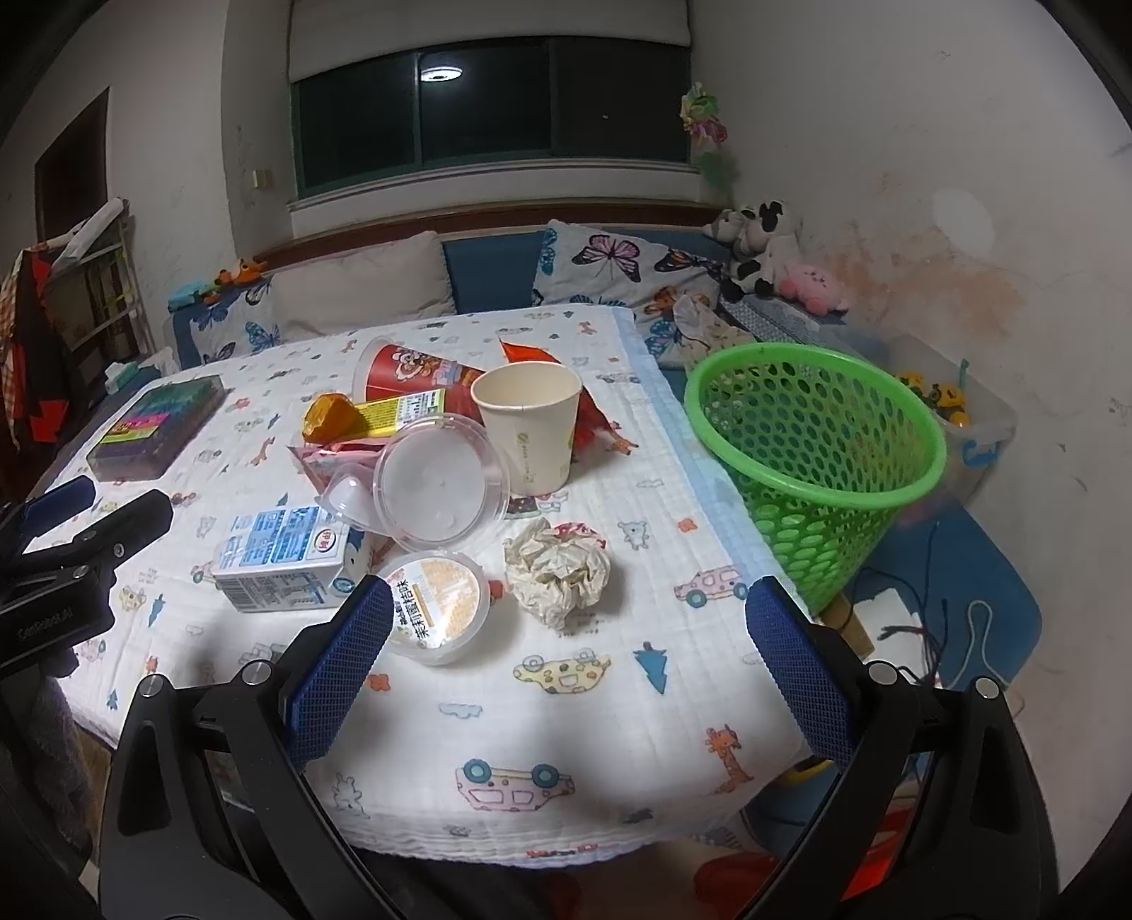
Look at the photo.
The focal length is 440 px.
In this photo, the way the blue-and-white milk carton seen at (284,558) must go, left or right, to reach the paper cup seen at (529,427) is right.
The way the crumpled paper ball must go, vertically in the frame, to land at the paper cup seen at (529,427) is up.
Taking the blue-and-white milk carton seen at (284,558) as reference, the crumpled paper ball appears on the right side in the photo.
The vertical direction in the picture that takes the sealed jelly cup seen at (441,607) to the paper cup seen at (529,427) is up.
